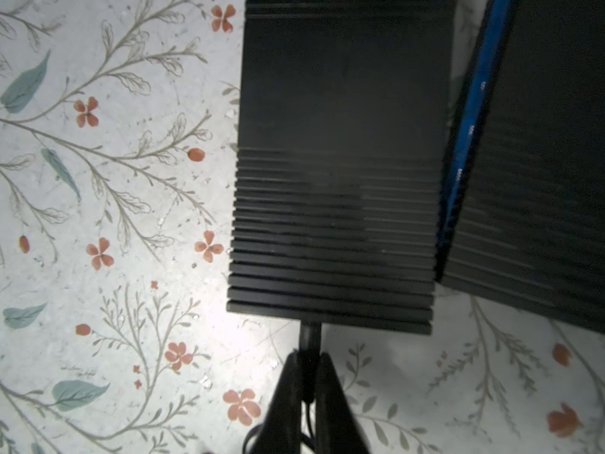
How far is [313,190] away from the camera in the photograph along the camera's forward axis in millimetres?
82

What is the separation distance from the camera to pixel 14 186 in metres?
0.129

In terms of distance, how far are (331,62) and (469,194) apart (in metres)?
0.059

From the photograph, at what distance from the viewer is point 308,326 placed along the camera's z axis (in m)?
0.092

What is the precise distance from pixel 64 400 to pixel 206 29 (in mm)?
179

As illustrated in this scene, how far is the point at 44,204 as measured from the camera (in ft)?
0.417

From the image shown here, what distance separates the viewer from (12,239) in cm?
13.1

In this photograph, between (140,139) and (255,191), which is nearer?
(255,191)

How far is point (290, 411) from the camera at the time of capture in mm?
68

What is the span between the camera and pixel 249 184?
8.5cm

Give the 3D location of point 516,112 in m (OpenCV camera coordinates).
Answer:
(0.065, -0.033, 0.075)

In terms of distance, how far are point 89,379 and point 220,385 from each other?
6.7 cm

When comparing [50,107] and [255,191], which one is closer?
[255,191]

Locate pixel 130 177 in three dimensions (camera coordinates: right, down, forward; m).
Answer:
(-0.079, -0.021, 0.119)

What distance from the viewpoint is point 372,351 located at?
106 mm

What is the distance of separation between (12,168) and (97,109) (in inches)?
2.12

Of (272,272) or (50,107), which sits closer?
(272,272)
